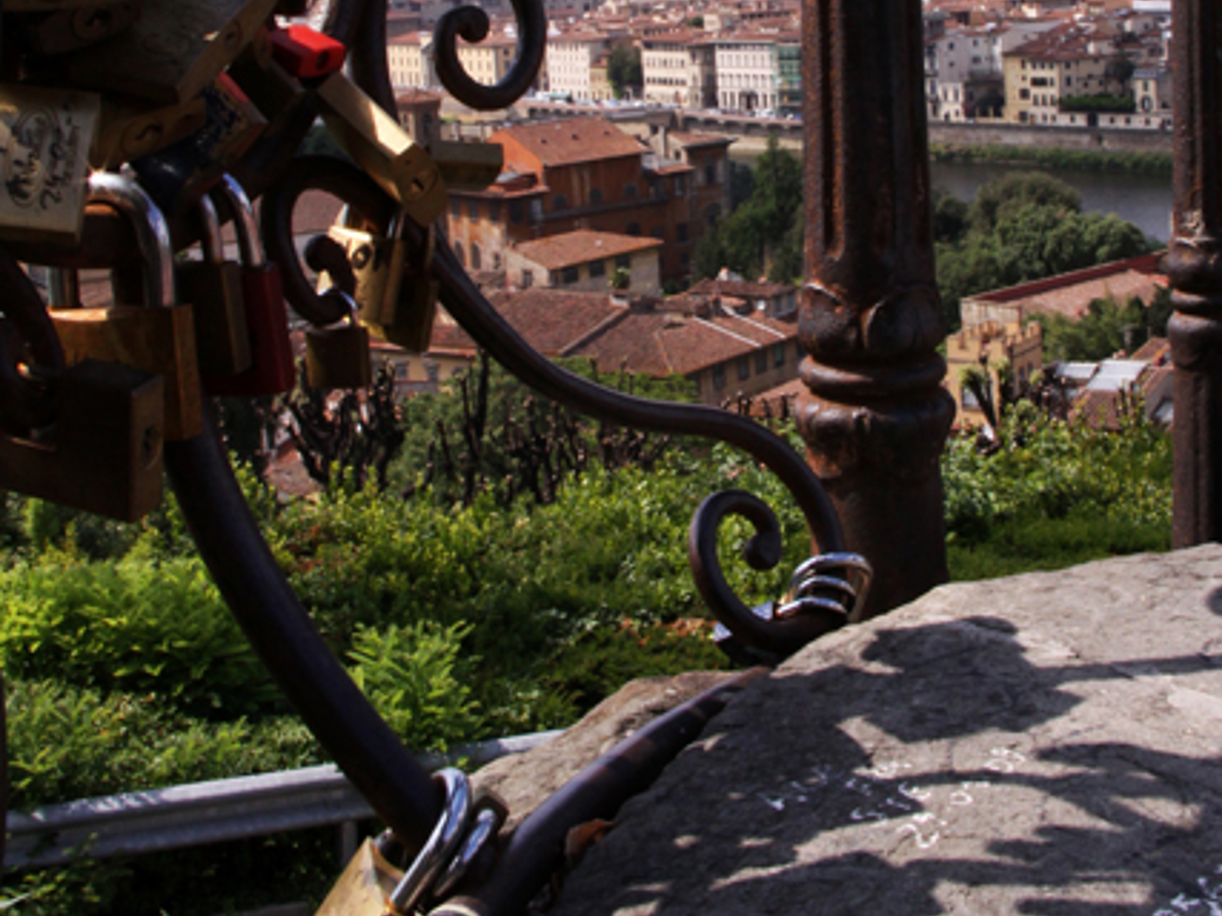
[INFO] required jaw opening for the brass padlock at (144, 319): 0.043 metres
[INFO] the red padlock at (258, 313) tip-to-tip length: 0.078 metres
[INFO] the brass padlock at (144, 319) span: 0.091 metres
